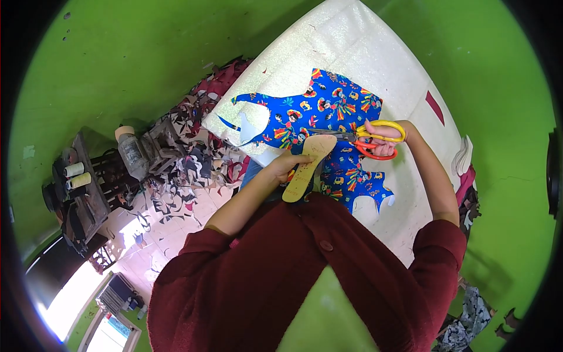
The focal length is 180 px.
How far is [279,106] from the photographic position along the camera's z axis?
1.332 feet

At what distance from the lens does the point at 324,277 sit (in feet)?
0.566

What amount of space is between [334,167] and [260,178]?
0.181m

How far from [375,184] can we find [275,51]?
0.443 m

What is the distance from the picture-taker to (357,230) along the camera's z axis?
0.278 m

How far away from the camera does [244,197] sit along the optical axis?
13.96 inches

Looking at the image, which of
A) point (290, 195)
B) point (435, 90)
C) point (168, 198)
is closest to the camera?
point (290, 195)

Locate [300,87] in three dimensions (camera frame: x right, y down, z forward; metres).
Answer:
(0.035, -0.207, 0.398)

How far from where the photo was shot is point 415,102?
16.85 inches

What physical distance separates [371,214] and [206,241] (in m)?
0.458

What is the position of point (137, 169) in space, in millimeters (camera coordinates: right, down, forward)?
(-673, -19, 612)

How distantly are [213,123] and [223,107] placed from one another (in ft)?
0.145

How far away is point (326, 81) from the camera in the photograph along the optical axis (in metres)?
0.394

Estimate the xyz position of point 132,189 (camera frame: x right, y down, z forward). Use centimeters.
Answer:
(-99.7, 9.8, 85.4)

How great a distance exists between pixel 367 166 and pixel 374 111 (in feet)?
0.500

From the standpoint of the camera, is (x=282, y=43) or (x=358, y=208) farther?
(x=358, y=208)

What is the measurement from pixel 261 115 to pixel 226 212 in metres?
0.232

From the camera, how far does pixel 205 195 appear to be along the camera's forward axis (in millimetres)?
1171

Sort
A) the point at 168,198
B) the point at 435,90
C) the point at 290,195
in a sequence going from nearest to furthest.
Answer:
the point at 290,195 → the point at 435,90 → the point at 168,198

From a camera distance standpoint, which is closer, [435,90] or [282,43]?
[282,43]

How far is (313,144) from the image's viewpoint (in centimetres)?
39.7

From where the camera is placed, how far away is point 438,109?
433mm
